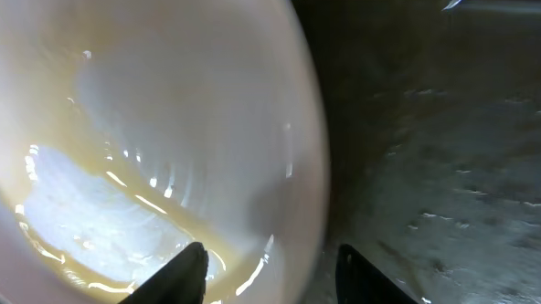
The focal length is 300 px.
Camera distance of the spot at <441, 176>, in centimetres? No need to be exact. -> 9 centimetres
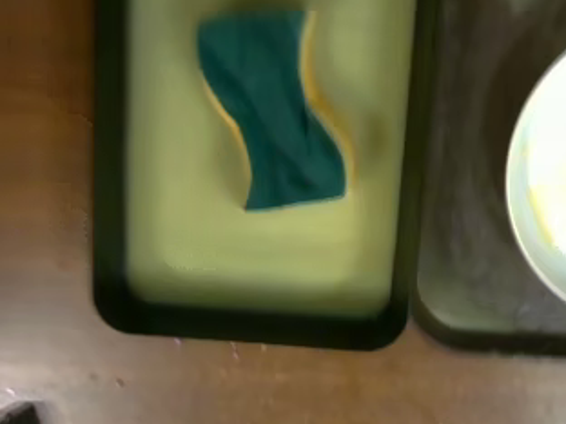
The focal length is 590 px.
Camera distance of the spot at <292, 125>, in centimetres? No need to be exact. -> 34 centimetres
